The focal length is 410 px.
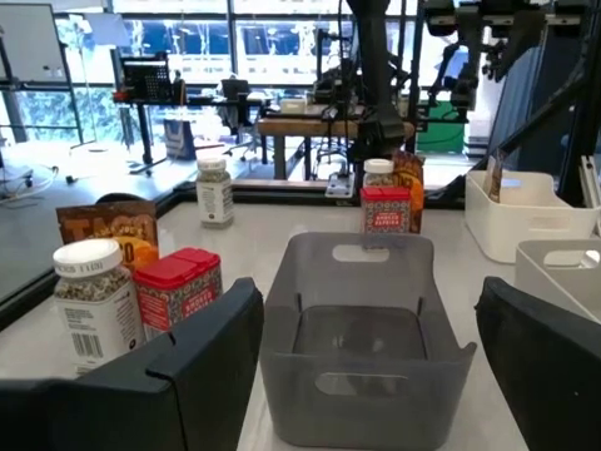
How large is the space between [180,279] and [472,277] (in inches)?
15.02

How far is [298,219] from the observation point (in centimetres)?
75.4

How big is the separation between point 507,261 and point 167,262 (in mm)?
456

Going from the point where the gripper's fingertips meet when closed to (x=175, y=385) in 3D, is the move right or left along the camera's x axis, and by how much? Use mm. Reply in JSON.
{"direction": "left", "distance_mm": 37}

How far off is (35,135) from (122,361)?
4.62m

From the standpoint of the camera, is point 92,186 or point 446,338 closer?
point 446,338

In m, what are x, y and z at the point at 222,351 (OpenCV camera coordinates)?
(-0.014, 0.023, 0.077)

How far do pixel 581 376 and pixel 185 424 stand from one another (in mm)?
65

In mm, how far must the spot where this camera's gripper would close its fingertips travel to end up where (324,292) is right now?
349

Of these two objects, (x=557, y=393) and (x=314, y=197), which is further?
(x=314, y=197)

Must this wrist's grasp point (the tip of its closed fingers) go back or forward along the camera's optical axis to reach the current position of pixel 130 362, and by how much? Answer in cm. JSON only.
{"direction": "back", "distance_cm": 4.3}

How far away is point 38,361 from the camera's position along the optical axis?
15.41 inches

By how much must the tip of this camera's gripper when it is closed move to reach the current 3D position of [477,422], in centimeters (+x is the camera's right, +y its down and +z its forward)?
(12.1, 13.5, 19.8)

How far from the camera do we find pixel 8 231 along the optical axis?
305.2cm

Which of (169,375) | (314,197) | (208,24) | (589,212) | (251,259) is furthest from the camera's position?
(208,24)

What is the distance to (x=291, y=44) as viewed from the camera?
3476mm

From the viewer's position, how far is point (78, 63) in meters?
3.60

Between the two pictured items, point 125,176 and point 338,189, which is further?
point 125,176

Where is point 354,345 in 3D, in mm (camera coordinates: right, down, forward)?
(54, 118, 395)

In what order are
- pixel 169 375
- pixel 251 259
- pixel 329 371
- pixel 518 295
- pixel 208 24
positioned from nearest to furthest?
1. pixel 169 375
2. pixel 518 295
3. pixel 329 371
4. pixel 251 259
5. pixel 208 24

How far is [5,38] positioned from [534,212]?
434.0cm

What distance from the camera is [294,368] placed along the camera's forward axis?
0.25 m

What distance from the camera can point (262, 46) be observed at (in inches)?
137.33

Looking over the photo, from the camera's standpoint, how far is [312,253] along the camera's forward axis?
0.43 meters

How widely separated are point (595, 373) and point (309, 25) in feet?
12.33

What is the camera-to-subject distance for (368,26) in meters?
0.63

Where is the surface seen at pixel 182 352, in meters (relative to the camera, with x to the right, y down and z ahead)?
(-0.019, 0.021, 0.068)
